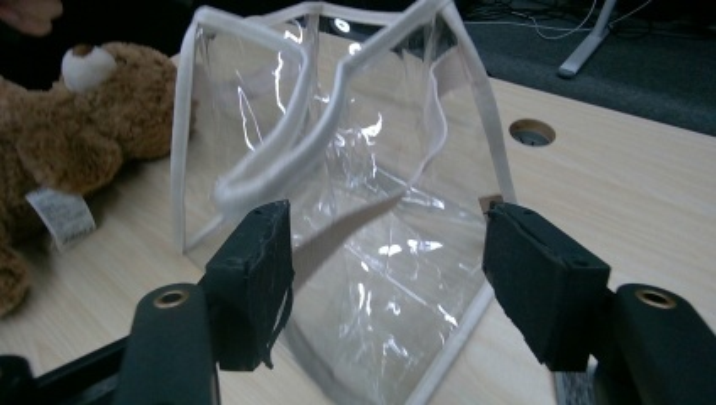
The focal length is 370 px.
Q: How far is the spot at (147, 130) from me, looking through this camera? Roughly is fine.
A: 15 in
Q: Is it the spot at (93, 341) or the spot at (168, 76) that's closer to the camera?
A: the spot at (93, 341)
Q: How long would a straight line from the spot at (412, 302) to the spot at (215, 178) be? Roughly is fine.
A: 10 in
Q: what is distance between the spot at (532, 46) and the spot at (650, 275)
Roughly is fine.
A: 72 in
